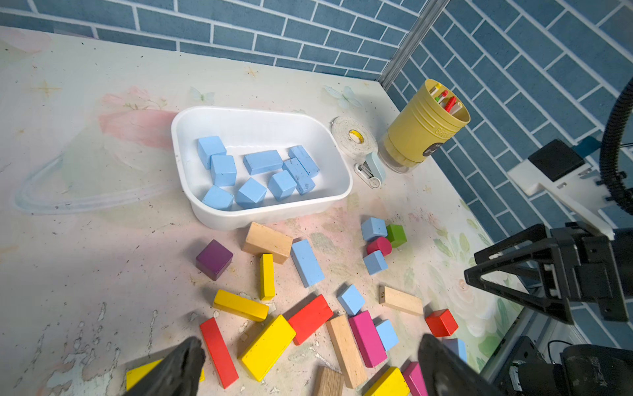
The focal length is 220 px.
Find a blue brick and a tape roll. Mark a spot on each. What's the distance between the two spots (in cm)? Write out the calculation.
Blue brick: at (231, 37), depth: about 47.2 cm
Tape roll: at (354, 139), depth: about 52.1 cm
Difference in the image plane: about 33.1 cm
Depth difference = 52.1 - 47.2 = 4.9 cm
Straight-line distance = sqrt(difference in the image plane^2 + depth difference^2) = sqrt(33.1^2 + 4.9^2) = 33.5 cm
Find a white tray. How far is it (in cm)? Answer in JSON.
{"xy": [251, 131], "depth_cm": 35.8}
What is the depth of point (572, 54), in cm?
45.8
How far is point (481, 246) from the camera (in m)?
0.543
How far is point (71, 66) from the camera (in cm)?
32.2
